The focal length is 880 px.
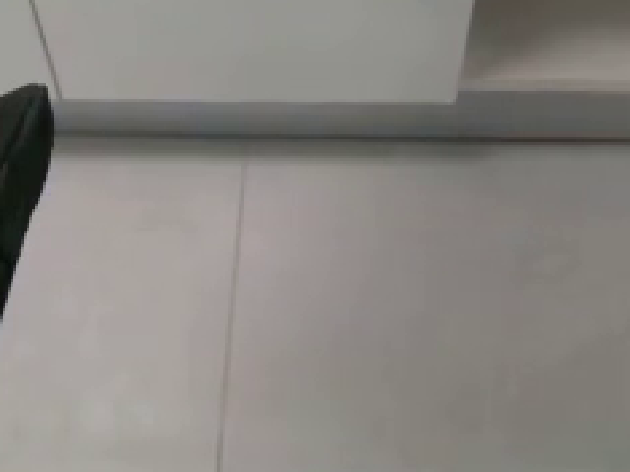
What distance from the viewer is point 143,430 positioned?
0.758 m

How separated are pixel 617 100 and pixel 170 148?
0.468 metres

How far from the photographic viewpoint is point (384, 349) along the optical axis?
0.801 metres

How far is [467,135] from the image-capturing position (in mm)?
939

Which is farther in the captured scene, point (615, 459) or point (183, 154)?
point (183, 154)

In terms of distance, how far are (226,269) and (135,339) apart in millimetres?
106

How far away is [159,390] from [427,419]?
230 millimetres

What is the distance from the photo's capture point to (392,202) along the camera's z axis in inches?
35.14

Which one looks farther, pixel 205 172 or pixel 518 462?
pixel 205 172

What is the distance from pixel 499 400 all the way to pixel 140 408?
30.6 cm

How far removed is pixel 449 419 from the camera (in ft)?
2.499

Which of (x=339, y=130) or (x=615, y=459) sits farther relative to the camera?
(x=339, y=130)

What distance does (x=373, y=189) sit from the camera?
0.904 m

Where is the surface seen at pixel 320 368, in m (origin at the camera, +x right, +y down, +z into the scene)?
(0.005, 0.116, 0.791)

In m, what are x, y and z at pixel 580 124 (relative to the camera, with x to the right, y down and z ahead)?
(0.281, -0.117, 0.929)

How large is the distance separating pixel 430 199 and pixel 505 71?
0.486ft

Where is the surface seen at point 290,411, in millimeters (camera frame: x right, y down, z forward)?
(-20, 148, 767)

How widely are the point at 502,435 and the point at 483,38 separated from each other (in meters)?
0.379

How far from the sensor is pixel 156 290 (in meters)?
0.836

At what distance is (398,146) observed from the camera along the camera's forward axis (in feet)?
3.062

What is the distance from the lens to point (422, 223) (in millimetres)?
880
